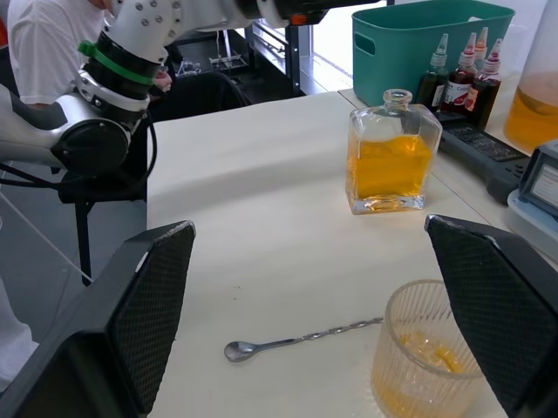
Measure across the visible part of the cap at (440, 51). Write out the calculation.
True size ~ 4.6 cm
Endpoints: (437, 65), (445, 34)
Size in the image = sqrt((445 - 437)**2 + (65 - 34)**2) = 32 px
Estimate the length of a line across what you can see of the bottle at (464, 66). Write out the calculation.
True size ~ 12.1 cm
Endpoints: (450, 111), (475, 33)
Size in the image = sqrt((475 - 450)**2 + (111 - 33)**2) = 82 px
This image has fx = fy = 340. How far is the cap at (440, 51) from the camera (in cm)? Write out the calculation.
Depth = focal length * true size / size in the image = 340 * 4.6 / 32 = 48.9 cm
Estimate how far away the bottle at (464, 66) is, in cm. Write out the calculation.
Depth = focal length * true size / size in the image = 340 * 12.1 / 82 = 50.2 cm
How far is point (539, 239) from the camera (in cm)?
34.7
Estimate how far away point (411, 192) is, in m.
0.410
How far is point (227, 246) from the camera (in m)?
0.391
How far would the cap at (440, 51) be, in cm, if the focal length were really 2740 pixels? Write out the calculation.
Depth = focal length * true size / size in the image = 2740 * 4.6 / 32 = 393.9 cm
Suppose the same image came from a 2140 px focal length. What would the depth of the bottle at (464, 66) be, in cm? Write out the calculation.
Depth = focal length * true size / size in the image = 2140 * 12.1 / 82 = 315.8 cm
